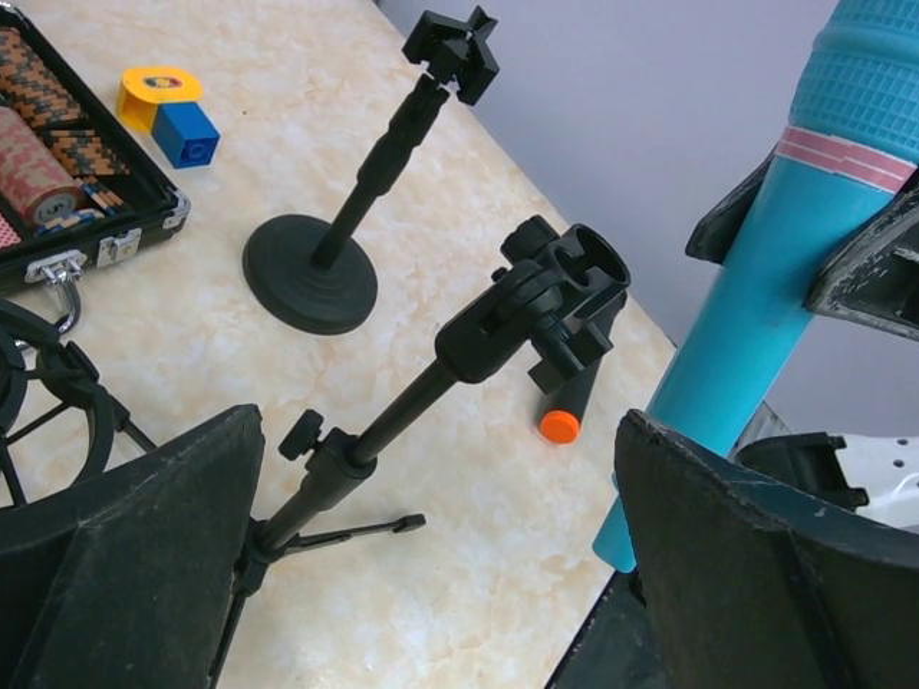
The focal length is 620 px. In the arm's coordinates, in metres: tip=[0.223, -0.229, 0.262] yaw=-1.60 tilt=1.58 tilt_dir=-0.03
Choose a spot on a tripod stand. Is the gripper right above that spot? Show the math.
Tripod stand: pixel (490, 330)
Where the gripper would land: (190, 657)
Gap right in the picture ≈ 0.016 m
Gap up in the picture ≈ 0.034 m
Picture right, in the arm's axes = (cos(yaw), sin(yaw)) = (cos(-1.60), sin(-1.60)) = (-0.029, -1.000)
Picture up, in the arm's axes = (-sin(yaw), cos(yaw)) = (1.000, -0.029)
Move = gap right × picture right + gap up × picture up = 0.016 × (-0.029, -1.000) + 0.034 × (1.000, -0.029) = (0.034, -0.017) m
New position = tip + move = (0.223, -0.229) + (0.034, -0.017) = (0.257, -0.246) m
Length of the move = √(0.034² + (-0.017)²) = 0.038 m
Lined up (within 0.02 m)? 0.038 ≥ 0.02, so no
